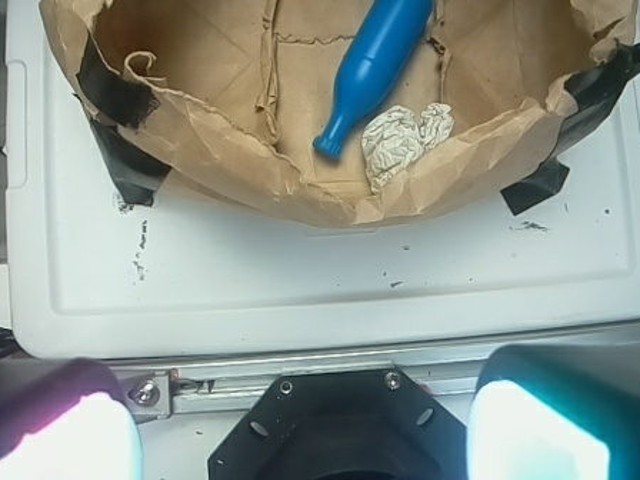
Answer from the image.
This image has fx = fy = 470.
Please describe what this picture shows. The picture shows an open brown paper bag, taped with black tape to a white surface, holding a bottle-shaped object and a crumpled pale item, with gripper parts and a metal rail along the lower part of the view.
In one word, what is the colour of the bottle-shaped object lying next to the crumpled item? Blue
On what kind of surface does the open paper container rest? It rests on a white, plastic-looking lid or panel with a raised rim.
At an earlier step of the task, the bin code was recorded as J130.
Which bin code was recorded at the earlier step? Bin code J130
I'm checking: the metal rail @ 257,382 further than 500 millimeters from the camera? no
